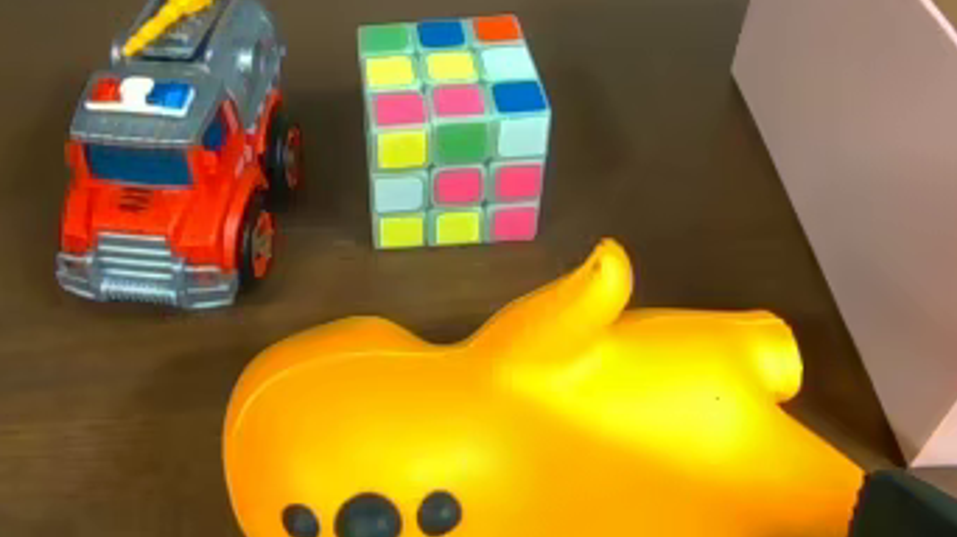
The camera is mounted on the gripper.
To place a cup beside the truck seen at (183, 132) on the side away from the yellow toy seen at (563, 457), should it go left or right of the truck seen at (183, 132) in the image?
A: right B: left
B
If this image were projected onto a thin translucent screen, which side of the truck seen at (183, 132) would the yellow toy seen at (563, 457) seem to be on, right or left, to someone standing behind the screen?
A: left B: right
A
Would `dist(the colourful puzzle cube seen at (451, 79)) > dist(the yellow toy seen at (563, 457))` evaluate to true, with dist measured from the camera?
A: no B: yes
B
